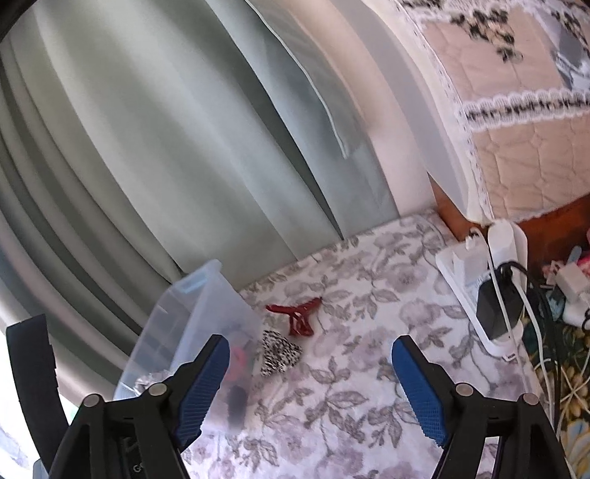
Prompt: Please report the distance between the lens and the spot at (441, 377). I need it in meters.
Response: 0.069

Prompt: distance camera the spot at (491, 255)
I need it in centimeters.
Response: 24.1

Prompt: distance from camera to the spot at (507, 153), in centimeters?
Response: 20.2

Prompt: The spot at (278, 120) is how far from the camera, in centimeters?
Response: 39.4

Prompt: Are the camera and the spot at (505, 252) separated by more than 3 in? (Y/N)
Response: Y.

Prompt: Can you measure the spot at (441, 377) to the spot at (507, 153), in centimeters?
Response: 27.6

